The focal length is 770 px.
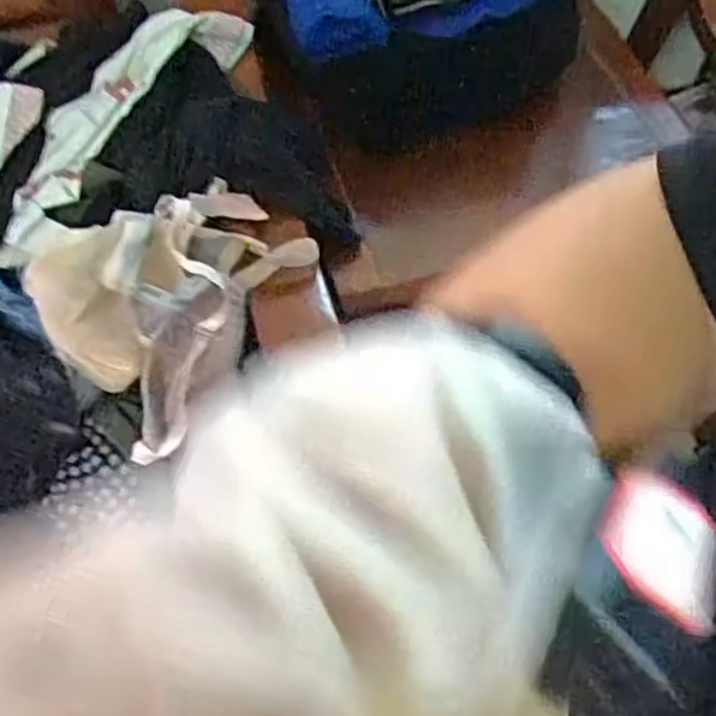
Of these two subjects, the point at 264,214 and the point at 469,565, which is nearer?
the point at 469,565

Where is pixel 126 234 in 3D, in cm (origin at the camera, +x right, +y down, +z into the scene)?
(-20.6, -11.0, 68.5)

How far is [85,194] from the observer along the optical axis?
82.4 cm

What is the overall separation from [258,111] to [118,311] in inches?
12.28

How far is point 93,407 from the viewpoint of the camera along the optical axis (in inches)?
29.73

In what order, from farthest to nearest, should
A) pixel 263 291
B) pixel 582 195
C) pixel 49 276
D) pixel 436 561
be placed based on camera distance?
pixel 263 291, pixel 49 276, pixel 582 195, pixel 436 561

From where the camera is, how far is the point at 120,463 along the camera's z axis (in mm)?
756

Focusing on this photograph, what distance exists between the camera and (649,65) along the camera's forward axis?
144.2 cm

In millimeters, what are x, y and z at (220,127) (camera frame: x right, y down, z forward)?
(-153, -257, 846)

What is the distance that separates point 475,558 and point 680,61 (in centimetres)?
151.6

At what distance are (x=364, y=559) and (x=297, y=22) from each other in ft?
2.646

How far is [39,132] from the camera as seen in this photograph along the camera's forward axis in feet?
2.628

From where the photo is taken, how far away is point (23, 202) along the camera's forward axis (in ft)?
2.583

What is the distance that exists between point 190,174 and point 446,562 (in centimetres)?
76.5

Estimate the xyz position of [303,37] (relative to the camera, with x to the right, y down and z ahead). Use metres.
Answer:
(-0.062, -0.363, 0.854)

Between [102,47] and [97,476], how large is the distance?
1.557ft

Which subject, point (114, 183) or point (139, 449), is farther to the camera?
point (114, 183)

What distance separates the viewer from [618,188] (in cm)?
24.6

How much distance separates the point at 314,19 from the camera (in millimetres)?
828

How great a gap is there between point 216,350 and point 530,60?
0.534 m

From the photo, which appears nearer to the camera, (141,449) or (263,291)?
(141,449)

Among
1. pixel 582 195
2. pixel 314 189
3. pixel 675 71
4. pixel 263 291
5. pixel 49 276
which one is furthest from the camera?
pixel 675 71

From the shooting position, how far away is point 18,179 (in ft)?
2.588
